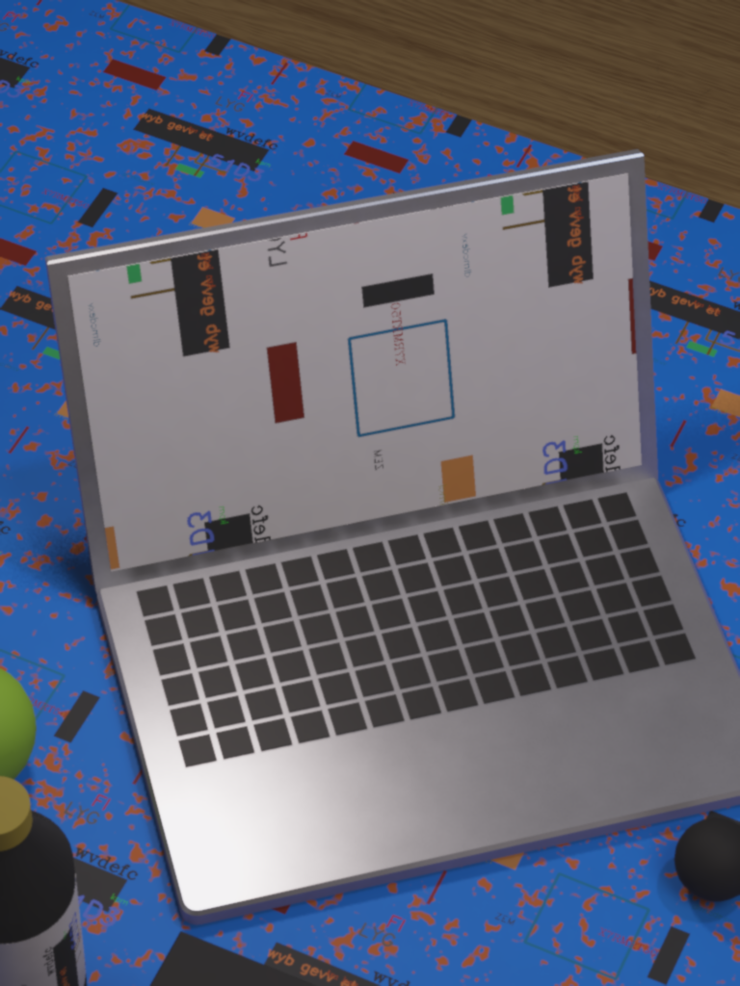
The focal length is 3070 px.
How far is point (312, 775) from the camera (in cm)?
149.9
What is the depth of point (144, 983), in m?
1.438
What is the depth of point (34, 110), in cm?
180.6
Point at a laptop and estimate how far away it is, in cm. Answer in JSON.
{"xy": [392, 534], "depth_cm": 159.4}
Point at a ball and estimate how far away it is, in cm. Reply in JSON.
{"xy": [710, 859], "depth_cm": 144.3}
